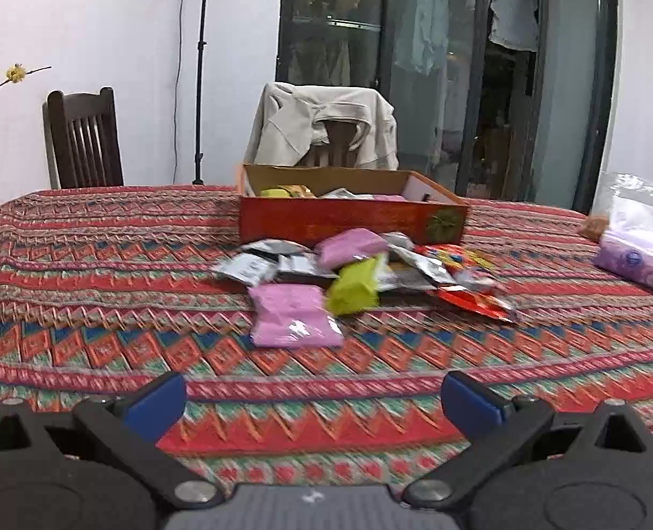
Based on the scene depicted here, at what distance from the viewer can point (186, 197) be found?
2.364 feet

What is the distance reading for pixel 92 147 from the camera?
3.299ft

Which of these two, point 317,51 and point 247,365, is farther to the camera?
point 317,51

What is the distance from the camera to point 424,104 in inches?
86.31

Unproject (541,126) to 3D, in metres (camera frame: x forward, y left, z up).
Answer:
(2.297, -1.437, 0.931)

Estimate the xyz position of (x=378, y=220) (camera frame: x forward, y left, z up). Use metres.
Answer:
(0.537, -0.070, 0.060)

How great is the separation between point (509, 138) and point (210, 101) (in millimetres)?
3047

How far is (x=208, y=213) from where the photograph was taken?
645 mm

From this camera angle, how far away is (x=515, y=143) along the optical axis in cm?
352.6

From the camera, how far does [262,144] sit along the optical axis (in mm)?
1387

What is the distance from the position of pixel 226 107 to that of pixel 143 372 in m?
1.83

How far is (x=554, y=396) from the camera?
290 millimetres

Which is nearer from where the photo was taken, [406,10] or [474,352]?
[474,352]

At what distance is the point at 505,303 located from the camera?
0.40m

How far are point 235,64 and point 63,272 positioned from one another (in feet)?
5.62

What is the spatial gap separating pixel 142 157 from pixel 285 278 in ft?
4.36

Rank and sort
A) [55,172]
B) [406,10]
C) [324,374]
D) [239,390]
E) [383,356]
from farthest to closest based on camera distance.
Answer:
[406,10] > [55,172] > [383,356] > [324,374] > [239,390]

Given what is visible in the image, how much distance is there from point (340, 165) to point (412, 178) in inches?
30.90

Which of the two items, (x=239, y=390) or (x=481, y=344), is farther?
(x=481, y=344)

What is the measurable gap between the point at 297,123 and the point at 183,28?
857 mm

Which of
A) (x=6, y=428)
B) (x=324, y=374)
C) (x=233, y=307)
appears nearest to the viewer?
(x=6, y=428)

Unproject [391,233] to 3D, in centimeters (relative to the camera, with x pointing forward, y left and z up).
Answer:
(51.9, -8.5, 4.1)

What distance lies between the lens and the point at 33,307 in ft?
1.10
